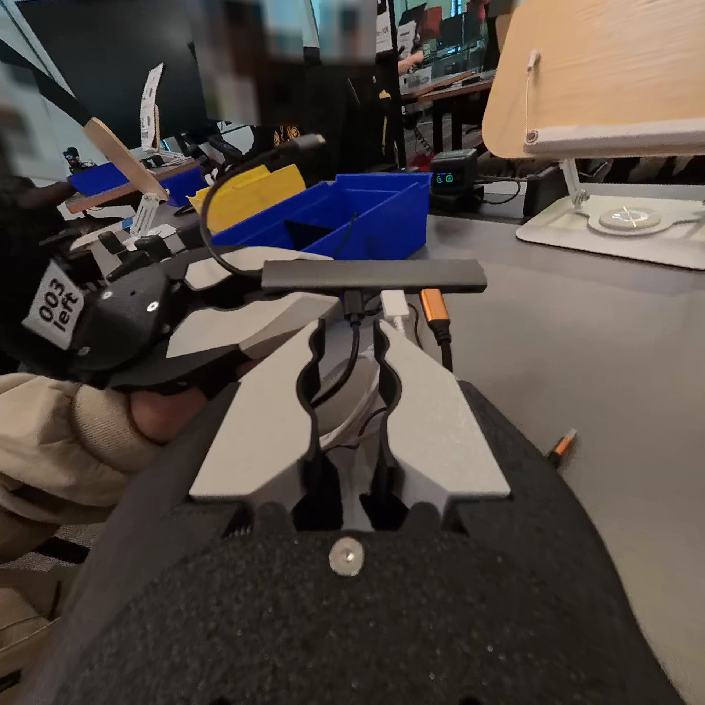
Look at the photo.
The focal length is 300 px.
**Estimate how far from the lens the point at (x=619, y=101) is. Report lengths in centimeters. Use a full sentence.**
The point at (x=619, y=101) is at a depth of 28.4 centimeters.

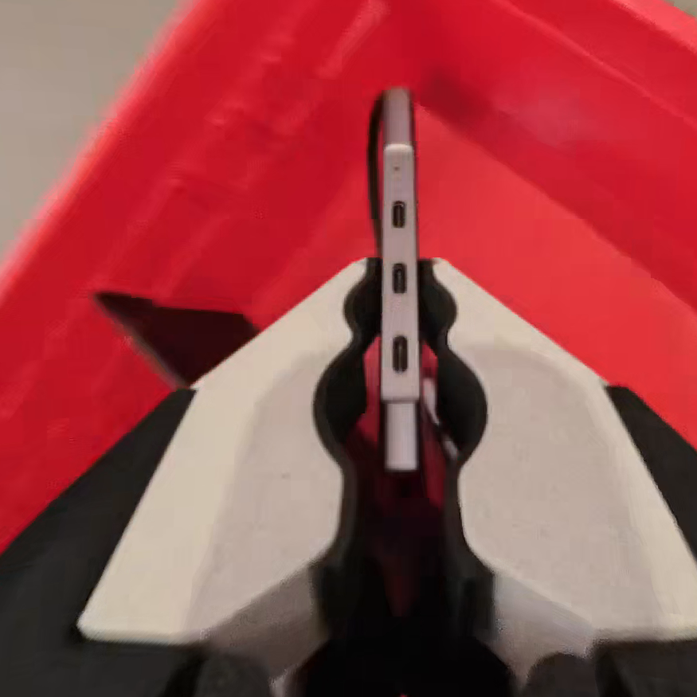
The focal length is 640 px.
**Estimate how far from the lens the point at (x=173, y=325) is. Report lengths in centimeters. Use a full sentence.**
The point at (x=173, y=325) is at a depth of 22.0 centimeters.

